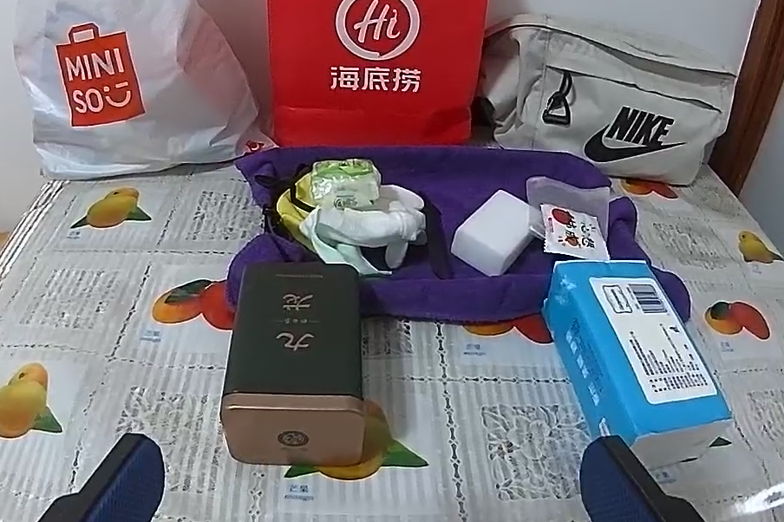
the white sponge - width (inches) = 2.1
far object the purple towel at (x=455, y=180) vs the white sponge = purple towel
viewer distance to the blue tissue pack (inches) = 12.3
